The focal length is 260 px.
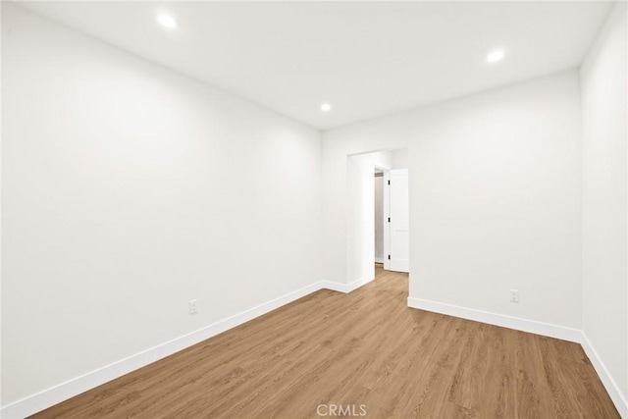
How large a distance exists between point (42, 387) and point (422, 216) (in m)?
3.83

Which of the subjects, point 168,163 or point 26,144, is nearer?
point 26,144

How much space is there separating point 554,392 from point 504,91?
9.29 ft

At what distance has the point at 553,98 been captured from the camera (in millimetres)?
2643

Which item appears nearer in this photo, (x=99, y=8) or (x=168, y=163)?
(x=99, y=8)

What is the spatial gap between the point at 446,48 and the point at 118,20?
2.54m

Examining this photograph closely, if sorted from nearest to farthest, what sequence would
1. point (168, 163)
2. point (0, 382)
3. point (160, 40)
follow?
point (0, 382) < point (160, 40) < point (168, 163)

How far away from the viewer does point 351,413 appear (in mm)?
1697

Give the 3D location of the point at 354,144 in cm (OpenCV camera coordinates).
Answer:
(64, -102, 411)

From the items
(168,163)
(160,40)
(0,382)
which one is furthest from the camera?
(168,163)

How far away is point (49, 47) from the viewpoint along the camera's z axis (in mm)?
1828

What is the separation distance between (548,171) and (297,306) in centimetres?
327

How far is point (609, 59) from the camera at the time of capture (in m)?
1.84

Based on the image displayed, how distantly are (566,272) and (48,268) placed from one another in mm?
4397

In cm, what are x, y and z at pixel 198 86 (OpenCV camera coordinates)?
(-120, -128, 274)

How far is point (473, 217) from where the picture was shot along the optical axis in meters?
3.09

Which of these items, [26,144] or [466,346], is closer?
[26,144]

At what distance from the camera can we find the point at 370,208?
489 cm

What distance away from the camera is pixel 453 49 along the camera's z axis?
2227mm

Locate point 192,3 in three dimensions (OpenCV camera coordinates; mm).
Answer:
(-798, -1357, 1726)

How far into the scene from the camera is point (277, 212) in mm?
3631

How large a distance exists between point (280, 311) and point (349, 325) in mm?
968

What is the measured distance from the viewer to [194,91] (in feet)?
8.86
